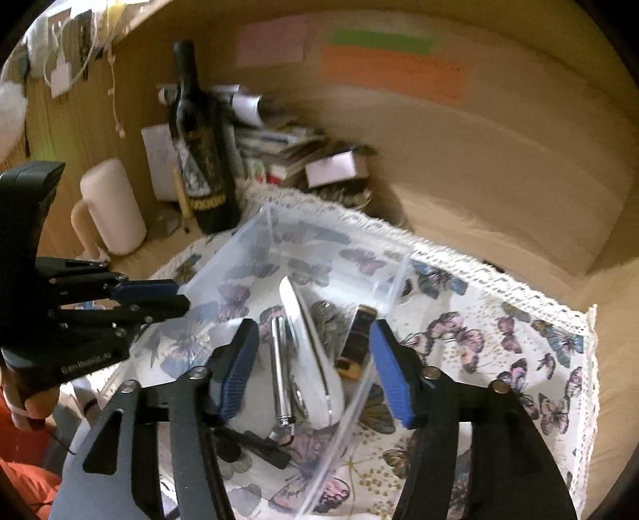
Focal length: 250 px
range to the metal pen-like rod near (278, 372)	19.3 cm
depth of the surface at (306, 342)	19.3 cm
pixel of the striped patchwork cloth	no striped patchwork cloth visible
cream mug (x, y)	(112, 208)
